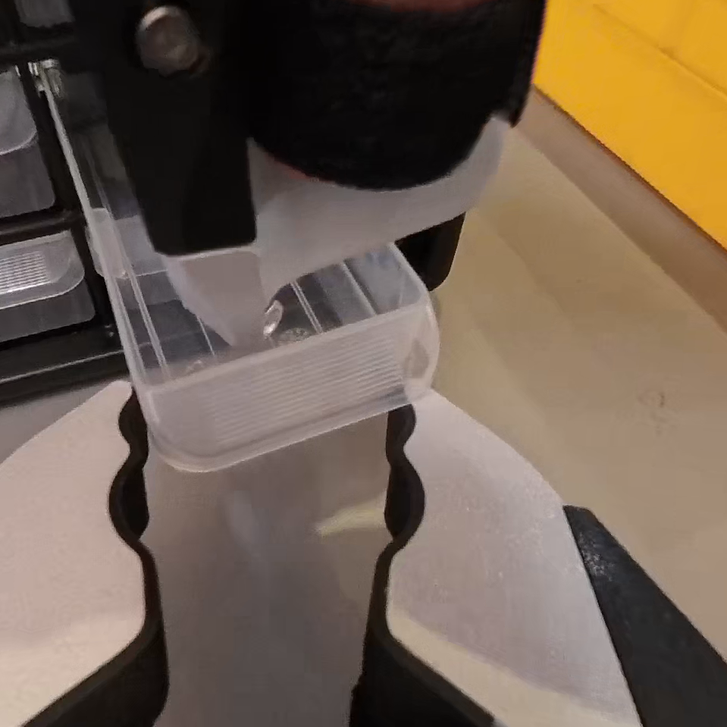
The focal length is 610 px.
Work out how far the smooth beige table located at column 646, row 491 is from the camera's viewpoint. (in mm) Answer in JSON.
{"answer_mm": 210}

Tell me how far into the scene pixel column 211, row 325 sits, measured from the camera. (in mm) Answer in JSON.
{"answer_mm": 115}

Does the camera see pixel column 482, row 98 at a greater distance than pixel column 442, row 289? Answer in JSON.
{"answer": false}

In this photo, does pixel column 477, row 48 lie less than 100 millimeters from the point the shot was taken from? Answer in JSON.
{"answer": true}

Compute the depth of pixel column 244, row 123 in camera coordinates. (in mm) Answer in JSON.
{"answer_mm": 78}

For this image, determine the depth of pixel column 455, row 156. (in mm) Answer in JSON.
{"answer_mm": 80}

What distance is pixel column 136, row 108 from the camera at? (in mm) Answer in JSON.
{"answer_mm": 64}

